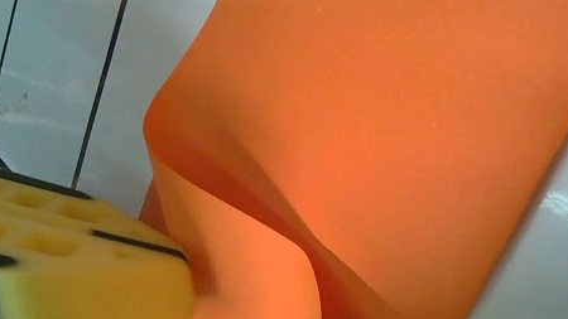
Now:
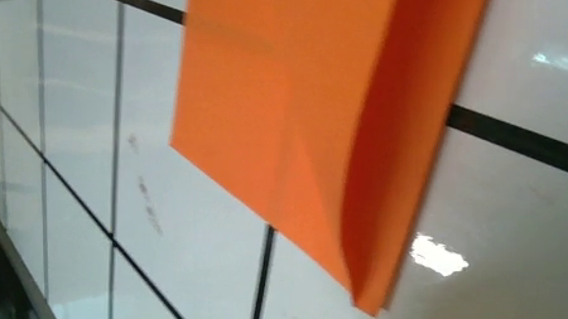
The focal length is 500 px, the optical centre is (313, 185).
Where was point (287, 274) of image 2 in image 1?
out of view
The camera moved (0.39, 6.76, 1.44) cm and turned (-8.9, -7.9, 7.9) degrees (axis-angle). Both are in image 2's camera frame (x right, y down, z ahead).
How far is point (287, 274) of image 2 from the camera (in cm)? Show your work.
Same point in image 1: out of view, so can't triangulate
Depth by eye ≈ 12.7 cm
